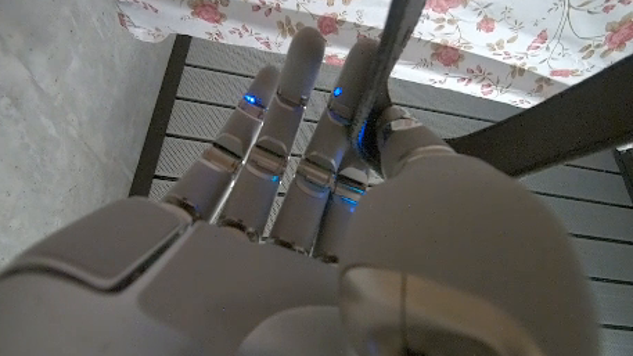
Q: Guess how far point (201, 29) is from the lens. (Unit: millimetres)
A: The camera is 760 millimetres from point (201, 29).
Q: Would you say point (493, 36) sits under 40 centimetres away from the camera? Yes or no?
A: no
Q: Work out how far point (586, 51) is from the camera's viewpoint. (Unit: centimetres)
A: 73.5 centimetres from the camera.
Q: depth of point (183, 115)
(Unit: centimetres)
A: That's 143.3 centimetres.
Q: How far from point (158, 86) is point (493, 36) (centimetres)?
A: It's about 137.1 centimetres.
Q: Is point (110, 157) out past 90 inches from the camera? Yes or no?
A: no
